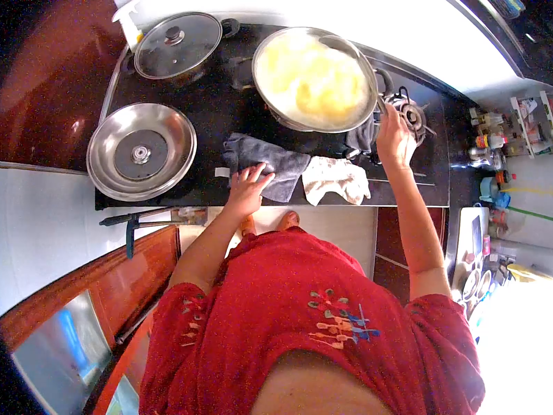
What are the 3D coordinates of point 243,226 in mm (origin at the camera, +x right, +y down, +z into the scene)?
(-209, 119, 1318)

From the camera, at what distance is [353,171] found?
0.590 metres

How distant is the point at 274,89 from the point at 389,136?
0.885ft

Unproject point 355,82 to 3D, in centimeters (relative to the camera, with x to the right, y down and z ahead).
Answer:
(19.2, -32.2, 44.8)

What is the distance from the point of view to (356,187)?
0.598 meters

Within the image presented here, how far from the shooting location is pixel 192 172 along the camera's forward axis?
0.543m

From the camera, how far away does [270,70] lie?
16.80 inches

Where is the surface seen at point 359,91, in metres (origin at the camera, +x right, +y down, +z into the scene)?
(0.203, -0.296, 0.450)

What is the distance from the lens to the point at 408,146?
0.329 meters

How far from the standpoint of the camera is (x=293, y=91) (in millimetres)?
434

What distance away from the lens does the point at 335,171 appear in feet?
1.927

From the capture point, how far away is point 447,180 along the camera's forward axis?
2.254 ft

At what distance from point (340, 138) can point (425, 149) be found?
0.432 meters

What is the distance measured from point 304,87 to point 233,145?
0.236 metres

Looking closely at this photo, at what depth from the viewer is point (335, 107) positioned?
443mm

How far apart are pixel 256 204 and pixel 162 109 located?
0.402 meters
